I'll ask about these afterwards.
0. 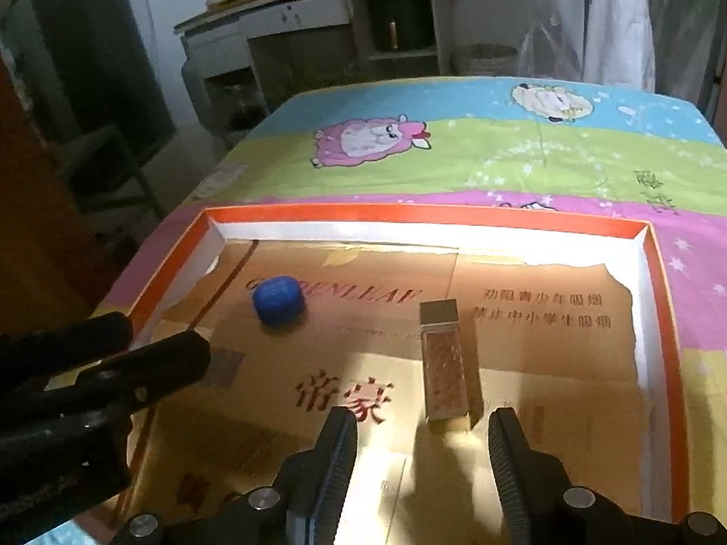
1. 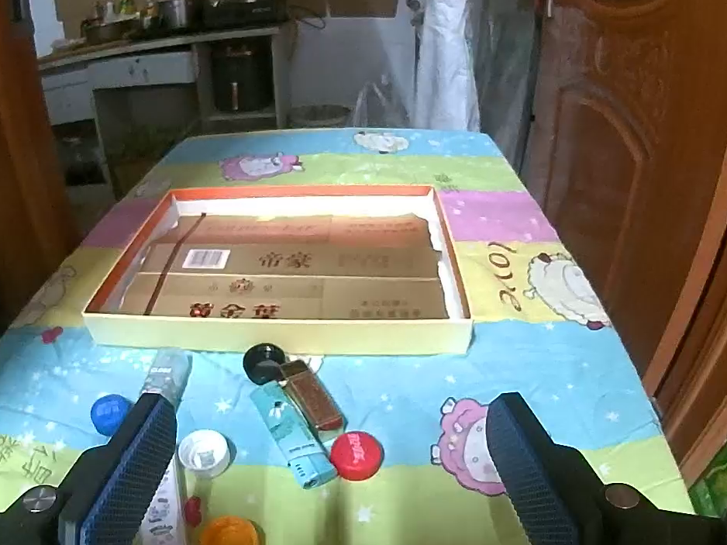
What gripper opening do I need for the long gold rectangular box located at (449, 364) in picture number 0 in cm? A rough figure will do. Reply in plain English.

The width across the long gold rectangular box located at (449, 364) in picture number 0 works out to 2 centimetres.

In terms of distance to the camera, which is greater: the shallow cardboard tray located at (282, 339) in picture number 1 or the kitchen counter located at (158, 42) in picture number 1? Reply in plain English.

Between the shallow cardboard tray located at (282, 339) in picture number 1 and the kitchen counter located at (158, 42) in picture number 1, the greater distance from the camera belongs to the kitchen counter.

